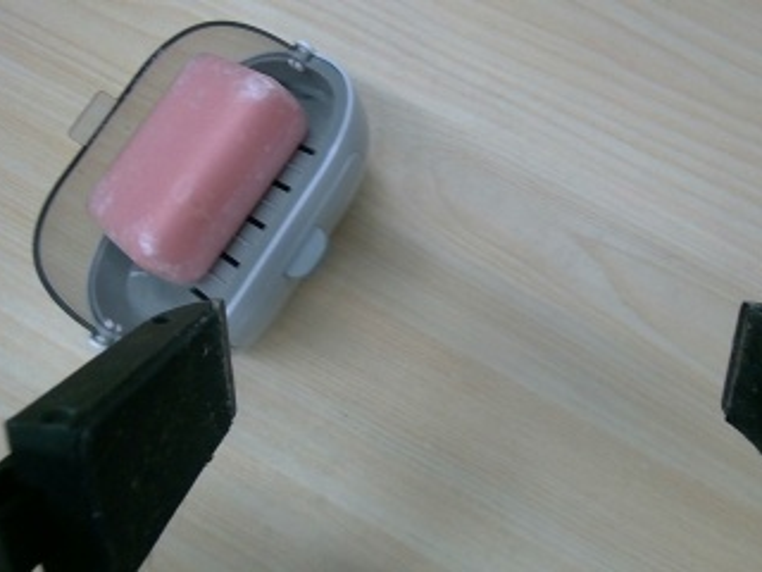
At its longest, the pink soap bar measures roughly 7.7 cm.
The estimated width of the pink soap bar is 4.9 cm.
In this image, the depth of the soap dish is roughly 19.0 cm.
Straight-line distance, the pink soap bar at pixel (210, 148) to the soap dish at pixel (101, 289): 6.9 cm.
